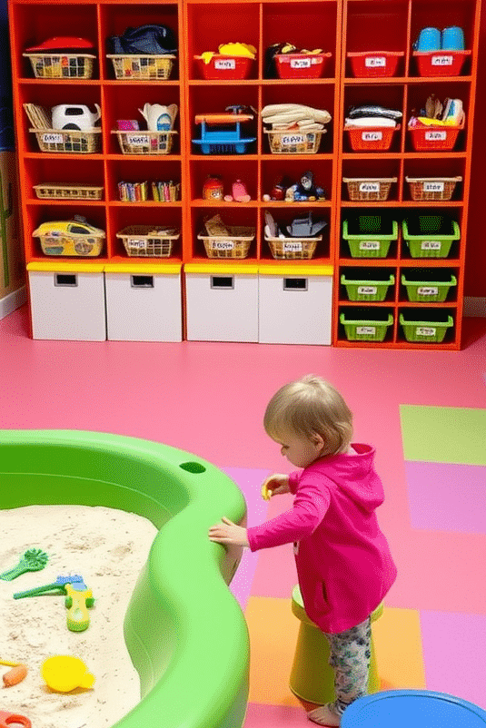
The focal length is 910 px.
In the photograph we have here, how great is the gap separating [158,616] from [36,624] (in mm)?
370

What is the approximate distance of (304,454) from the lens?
7.02 ft

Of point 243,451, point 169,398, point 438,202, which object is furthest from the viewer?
point 438,202

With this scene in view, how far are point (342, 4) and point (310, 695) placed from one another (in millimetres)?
4496

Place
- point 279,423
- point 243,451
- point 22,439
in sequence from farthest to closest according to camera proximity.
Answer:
point 243,451
point 22,439
point 279,423

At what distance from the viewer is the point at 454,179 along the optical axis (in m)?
5.90

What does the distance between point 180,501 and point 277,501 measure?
1444mm

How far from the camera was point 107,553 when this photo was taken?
2397 millimetres

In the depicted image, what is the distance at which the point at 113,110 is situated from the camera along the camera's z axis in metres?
6.64

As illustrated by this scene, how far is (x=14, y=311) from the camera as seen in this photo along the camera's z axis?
6970 mm

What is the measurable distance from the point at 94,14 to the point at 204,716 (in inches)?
235

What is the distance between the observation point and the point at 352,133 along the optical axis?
588 centimetres

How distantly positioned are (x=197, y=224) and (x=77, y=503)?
4.14 m

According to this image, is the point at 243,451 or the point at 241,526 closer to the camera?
the point at 241,526

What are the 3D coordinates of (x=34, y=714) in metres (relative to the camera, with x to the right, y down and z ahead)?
(-0.41, 0.68, 1.79)

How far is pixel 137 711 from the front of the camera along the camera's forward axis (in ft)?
4.88

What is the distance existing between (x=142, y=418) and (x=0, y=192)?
275 centimetres

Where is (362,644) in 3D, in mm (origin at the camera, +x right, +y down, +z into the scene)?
(299, 701, 2323)

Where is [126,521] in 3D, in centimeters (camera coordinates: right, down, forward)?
(-32, 44, 256)

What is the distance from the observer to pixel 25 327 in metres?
6.54

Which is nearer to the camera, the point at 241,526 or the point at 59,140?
the point at 241,526

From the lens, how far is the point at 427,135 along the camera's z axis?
5859mm

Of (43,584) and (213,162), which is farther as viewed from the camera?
(213,162)
